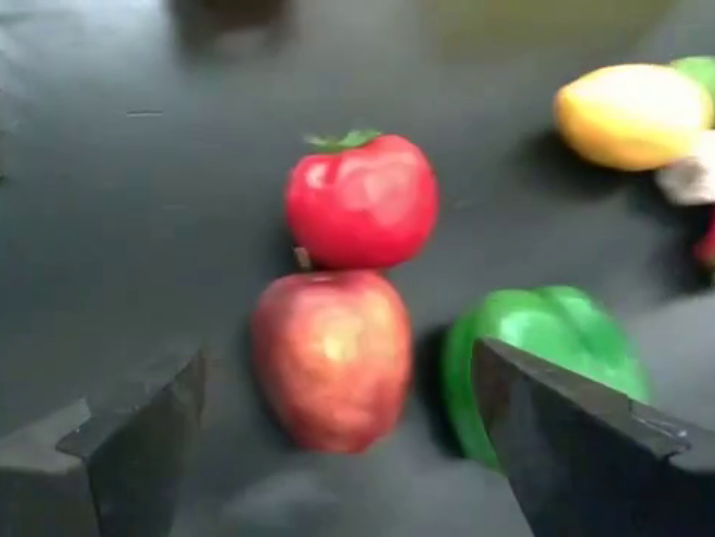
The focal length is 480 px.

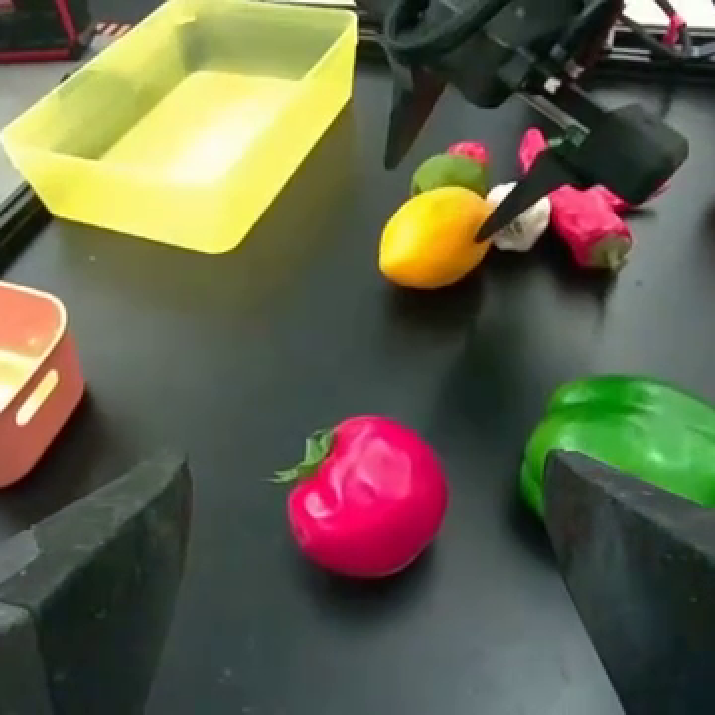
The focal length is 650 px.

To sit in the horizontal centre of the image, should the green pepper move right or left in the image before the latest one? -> left
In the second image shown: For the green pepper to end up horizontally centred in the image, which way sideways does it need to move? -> left
